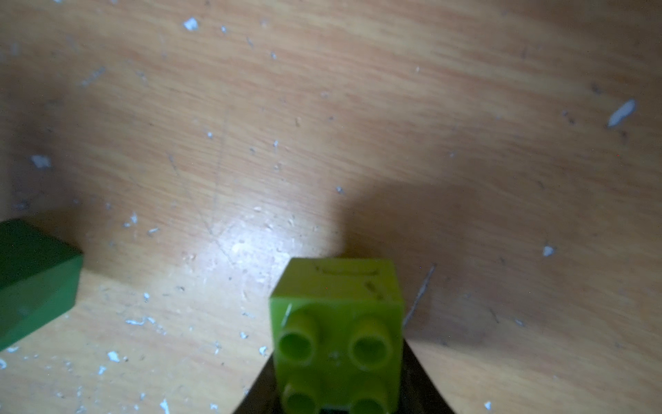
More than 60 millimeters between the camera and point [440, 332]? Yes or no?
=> Yes.
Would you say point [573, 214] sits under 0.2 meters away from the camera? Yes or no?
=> Yes.
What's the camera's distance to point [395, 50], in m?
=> It's roughly 0.072 meters from the lens.
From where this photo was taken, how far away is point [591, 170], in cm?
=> 7.6 centimeters.
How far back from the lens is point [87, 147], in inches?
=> About 3.5 inches.
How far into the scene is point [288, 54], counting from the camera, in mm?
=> Roughly 75 millimeters.
